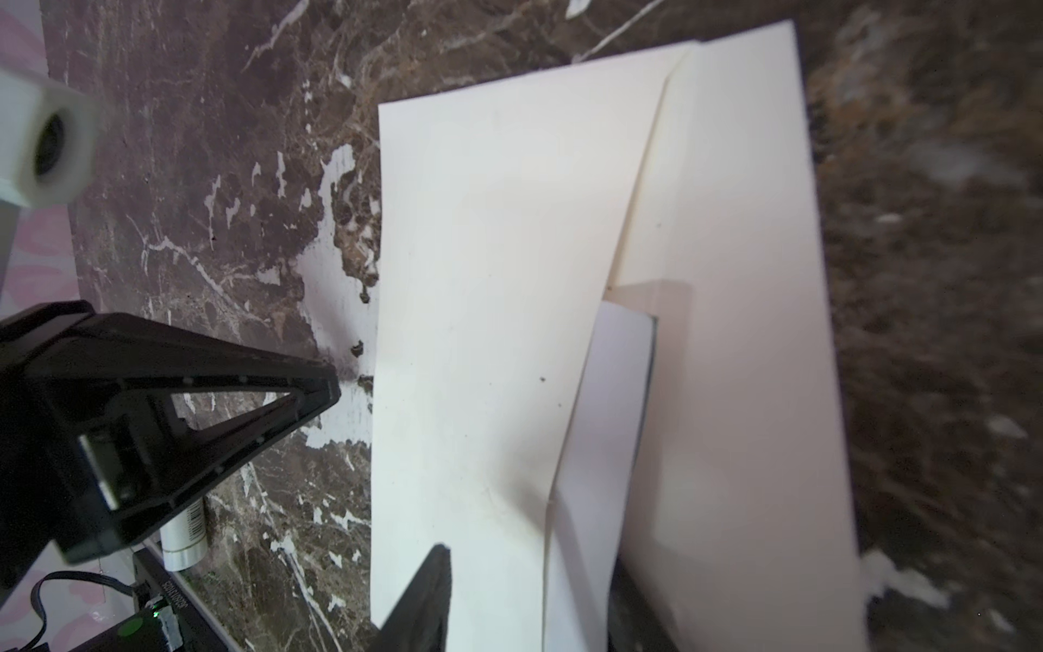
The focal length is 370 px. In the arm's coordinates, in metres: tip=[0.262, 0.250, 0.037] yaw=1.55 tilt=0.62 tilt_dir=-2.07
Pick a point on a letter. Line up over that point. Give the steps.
Letter: at (613, 429)
Where the gripper would land: (554, 486)
Error right in the picture ≈ 0.017 m
Error up in the picture ≈ 0.020 m
Picture right, in the arm's axes = (cos(yaw), sin(yaw)) = (cos(1.55), sin(1.55)) = (0.021, 1.000)
Picture up, in the arm's axes = (-sin(yaw), cos(yaw)) = (-1.000, 0.021)
Move = error right × picture right + error up × picture up = 0.017 × (0.021, 1.000) + 0.020 × (-1.000, 0.021) = (-0.020, 0.017) m
New position = tip + move = (0.262, 0.250) + (-0.020, 0.017) = (0.242, 0.267) m
Length of the move = √((-0.020)² + 0.017²) = 0.026 m
Lined up already (within 0.02 m)? 0.026 ≥ 0.02, so no
